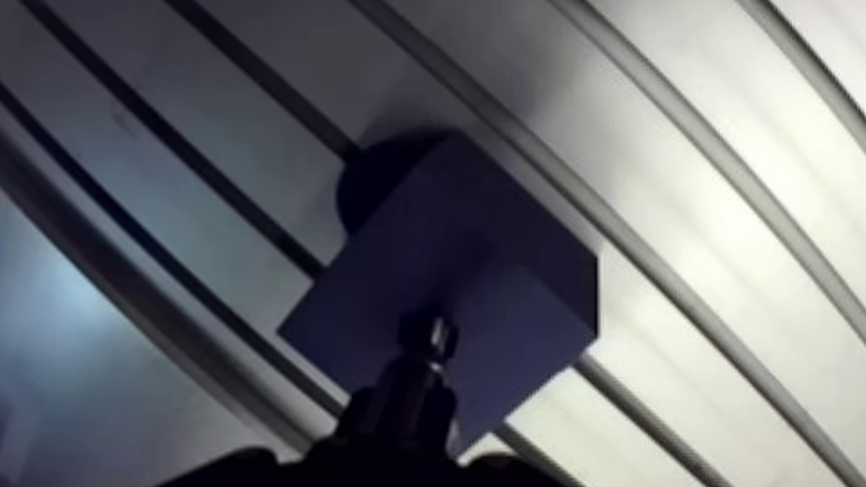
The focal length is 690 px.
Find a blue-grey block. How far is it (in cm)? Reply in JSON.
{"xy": [460, 248], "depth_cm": 19.9}
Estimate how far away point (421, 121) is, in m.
0.252
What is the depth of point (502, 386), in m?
0.217
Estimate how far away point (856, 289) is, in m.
0.265
